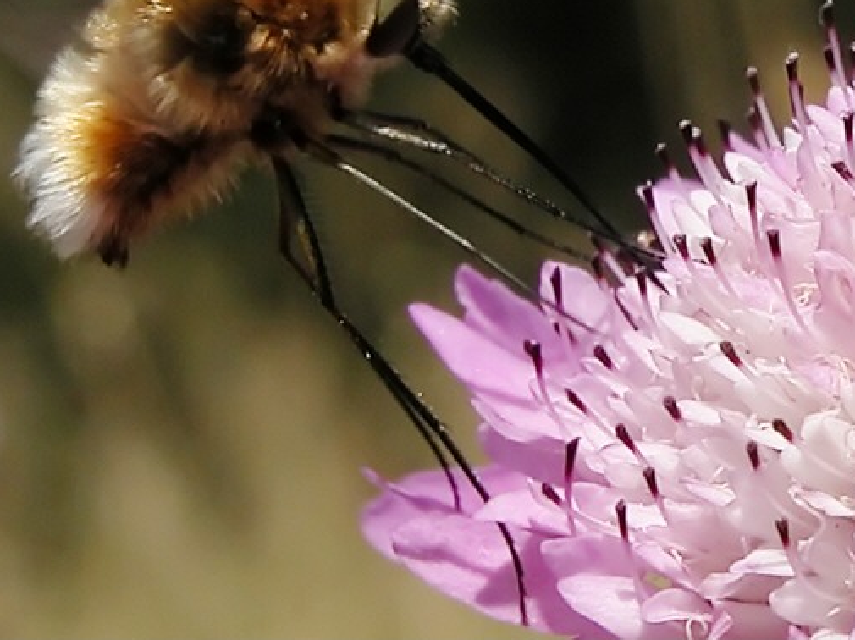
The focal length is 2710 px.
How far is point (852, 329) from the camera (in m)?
0.060
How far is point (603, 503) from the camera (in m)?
0.062
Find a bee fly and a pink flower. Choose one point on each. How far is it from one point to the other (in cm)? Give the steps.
Bee fly: at (259, 99), depth ≈ 6.3 cm
Pink flower: at (761, 386), depth ≈ 6.0 cm
Difference in the image plane ≈ 1.3 cm
Depth difference = 6.3 − 6.0 = 0.3 cm
Straight-line distance = √(difference in the image plane² + depth difference²) = √(1.3² + 0.3²) = 1.3 cm
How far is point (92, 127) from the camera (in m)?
0.064
